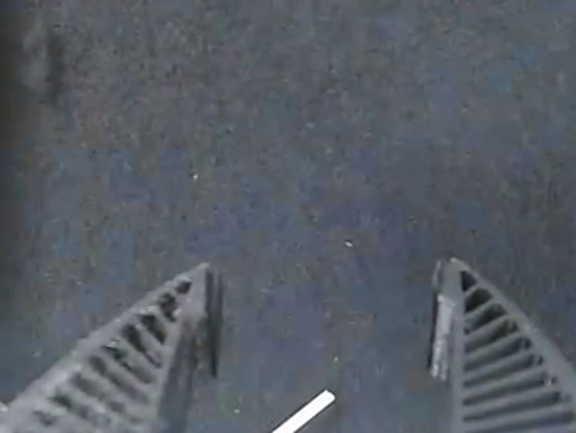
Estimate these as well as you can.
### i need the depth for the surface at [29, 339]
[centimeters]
Roughly 19.7 cm from the viewpoint.

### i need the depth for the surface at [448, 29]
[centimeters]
Roughly 22.2 cm from the viewpoint.

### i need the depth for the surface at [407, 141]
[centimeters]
Roughly 21.4 cm from the viewpoint.

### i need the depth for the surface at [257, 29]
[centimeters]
Roughly 22.0 cm from the viewpoint.

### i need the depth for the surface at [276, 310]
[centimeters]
Roughly 20.2 cm from the viewpoint.

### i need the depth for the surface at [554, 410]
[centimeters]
Roughly 10.1 cm from the viewpoint.

